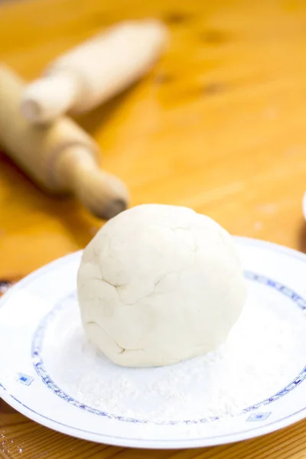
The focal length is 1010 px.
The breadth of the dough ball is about 11.7 cm.
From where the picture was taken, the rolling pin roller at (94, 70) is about 105.9 cm away.
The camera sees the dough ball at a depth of 69.2 cm.
